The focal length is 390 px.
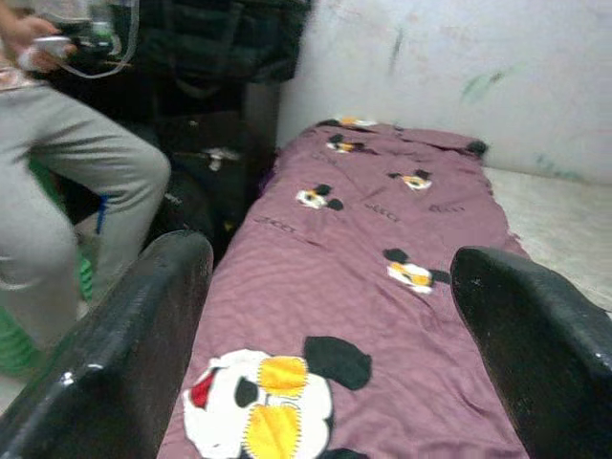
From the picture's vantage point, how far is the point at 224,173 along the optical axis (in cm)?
129.1

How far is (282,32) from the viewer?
107.5 cm

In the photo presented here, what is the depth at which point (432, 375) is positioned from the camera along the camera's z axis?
0.553 meters

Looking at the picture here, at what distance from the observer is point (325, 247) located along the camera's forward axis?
0.823 metres

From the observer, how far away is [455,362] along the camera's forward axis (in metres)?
0.575

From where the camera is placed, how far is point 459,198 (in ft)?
3.545

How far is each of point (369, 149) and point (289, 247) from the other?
2.083ft

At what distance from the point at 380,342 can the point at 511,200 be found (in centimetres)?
83.0

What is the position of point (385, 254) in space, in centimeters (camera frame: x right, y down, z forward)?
(16.6, 5.7, 81.8)

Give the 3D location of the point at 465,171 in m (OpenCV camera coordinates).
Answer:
(0.507, -0.178, 1.245)

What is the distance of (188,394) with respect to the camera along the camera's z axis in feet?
1.632

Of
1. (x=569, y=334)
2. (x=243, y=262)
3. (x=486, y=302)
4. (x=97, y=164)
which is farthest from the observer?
(x=97, y=164)

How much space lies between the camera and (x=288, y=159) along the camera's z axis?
126.0 cm

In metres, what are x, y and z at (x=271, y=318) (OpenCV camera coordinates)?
(-0.057, 0.146, 0.627)

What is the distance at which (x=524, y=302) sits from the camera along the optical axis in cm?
7.3

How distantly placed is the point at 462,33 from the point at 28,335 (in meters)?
1.482

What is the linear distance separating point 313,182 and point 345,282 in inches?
17.06

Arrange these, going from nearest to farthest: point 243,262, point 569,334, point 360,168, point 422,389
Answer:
point 569,334
point 422,389
point 243,262
point 360,168

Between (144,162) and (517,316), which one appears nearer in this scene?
(517,316)

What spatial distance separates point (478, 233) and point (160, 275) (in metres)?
0.953

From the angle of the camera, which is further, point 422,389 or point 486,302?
point 422,389

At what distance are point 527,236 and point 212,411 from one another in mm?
875

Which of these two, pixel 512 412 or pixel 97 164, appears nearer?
pixel 512 412
